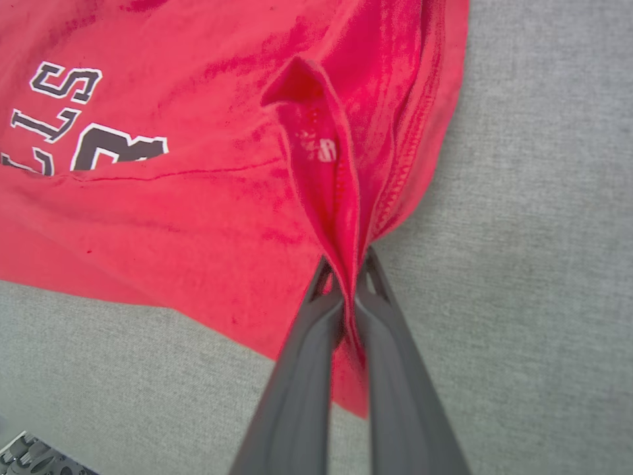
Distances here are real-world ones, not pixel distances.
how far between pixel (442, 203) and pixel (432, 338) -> roughly 57 mm
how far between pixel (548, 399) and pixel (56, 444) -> roughly 275 mm
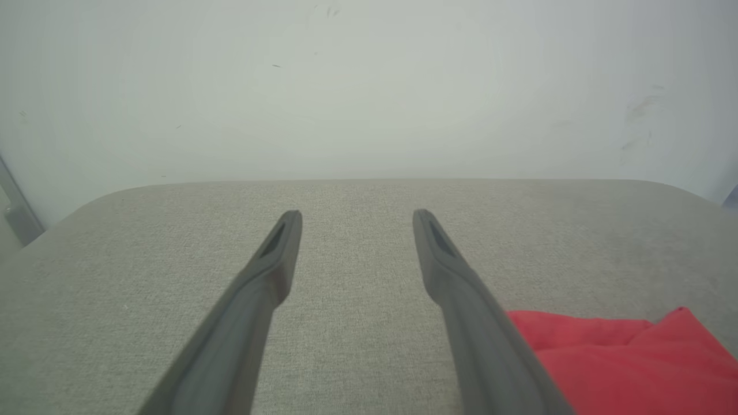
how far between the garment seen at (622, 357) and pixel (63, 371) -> roughly 385 mm
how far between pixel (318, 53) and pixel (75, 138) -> roughly 539 mm
